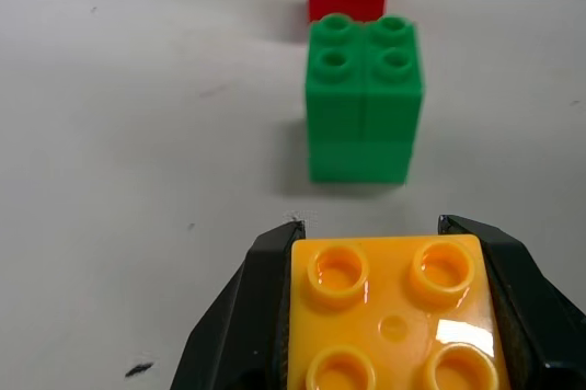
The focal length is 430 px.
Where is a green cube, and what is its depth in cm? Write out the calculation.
Pixel: (336, 45)
Edge pixels: (335, 14), (335, 139)
Size in the image = 139 - 14 = 125 px
Physical size ≈ 3.7 cm
Distance = focal length * physical size / size in the image = 430 * 3.7 / 125 = 12.7 cm
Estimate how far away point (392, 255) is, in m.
0.077
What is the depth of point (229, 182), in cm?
13.8
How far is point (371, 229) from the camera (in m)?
0.127
